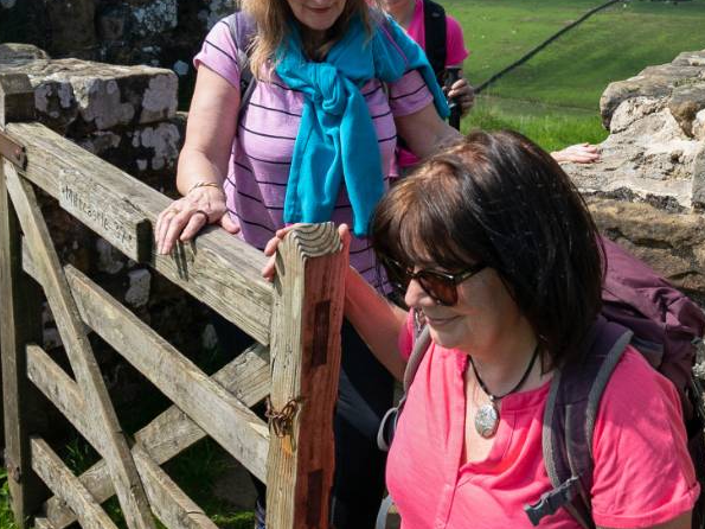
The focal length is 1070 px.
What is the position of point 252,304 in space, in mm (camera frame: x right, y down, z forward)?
(-235, 95, 2549)

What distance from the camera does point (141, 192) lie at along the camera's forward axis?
3201mm

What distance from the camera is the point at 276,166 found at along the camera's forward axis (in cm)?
325

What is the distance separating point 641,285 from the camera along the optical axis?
220 centimetres

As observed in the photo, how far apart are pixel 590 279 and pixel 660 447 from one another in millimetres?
335

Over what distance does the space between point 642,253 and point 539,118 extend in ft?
28.1

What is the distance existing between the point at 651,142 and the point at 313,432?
1.61m

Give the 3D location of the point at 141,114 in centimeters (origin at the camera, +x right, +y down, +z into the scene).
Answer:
(-95, -68, 494)

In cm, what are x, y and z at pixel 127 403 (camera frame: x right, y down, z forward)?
(-109, 68, 522)

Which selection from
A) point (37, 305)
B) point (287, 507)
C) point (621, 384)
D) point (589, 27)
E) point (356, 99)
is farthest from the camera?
point (589, 27)

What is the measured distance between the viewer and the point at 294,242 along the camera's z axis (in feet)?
7.47

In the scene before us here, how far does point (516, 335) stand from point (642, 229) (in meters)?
0.91

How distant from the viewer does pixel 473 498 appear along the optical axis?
1.98m

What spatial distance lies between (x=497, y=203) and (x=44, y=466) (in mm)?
2820

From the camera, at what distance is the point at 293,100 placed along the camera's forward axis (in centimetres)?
323

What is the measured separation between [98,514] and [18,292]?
923 mm

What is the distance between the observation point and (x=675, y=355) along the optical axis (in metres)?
2.08

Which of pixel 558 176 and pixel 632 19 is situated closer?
pixel 558 176

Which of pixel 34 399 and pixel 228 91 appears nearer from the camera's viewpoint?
pixel 228 91

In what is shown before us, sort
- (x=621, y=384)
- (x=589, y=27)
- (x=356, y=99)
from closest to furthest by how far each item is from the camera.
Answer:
1. (x=621, y=384)
2. (x=356, y=99)
3. (x=589, y=27)

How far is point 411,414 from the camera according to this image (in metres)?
2.22

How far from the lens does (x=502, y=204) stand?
1911 millimetres

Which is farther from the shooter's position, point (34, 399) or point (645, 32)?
point (645, 32)
